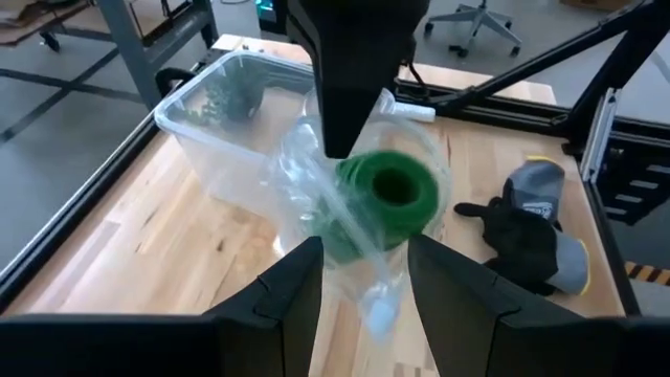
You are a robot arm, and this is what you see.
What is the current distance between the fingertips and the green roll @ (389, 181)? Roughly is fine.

approx 6 centimeters

